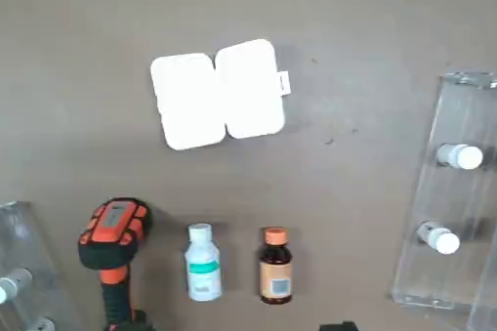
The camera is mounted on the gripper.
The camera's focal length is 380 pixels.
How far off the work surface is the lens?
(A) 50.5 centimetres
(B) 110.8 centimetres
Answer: A
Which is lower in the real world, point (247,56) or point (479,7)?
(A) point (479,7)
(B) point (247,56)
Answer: A
